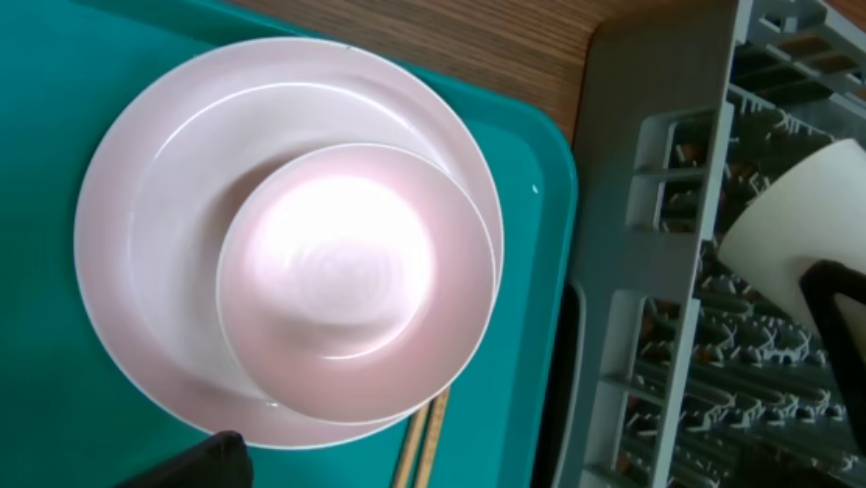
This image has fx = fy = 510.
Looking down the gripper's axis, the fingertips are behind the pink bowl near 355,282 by 15.7 centimeters.
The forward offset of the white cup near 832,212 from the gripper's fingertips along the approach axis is 14.7 centimeters.
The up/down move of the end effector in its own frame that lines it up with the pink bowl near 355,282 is 4.0 centimeters down.
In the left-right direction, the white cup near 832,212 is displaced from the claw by 15.4 centimeters to the right.
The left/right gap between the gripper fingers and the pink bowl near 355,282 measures 6.9 centimeters to the left.
